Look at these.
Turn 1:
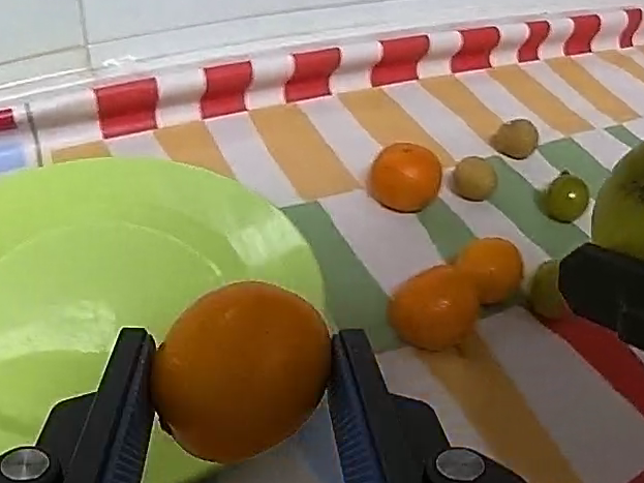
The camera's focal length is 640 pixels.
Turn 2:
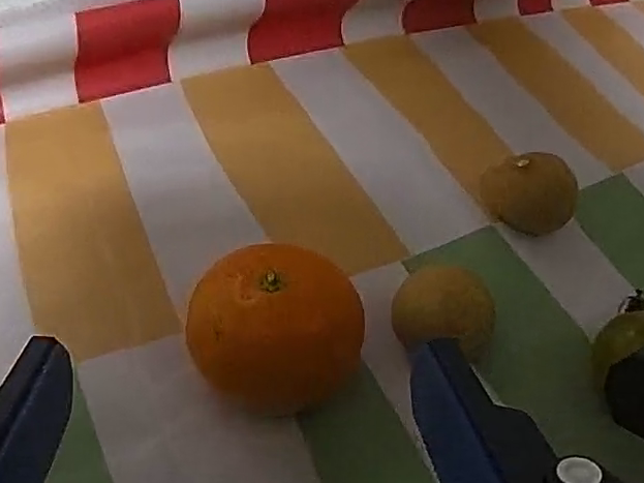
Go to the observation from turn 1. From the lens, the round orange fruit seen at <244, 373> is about 10.1 centimeters away.
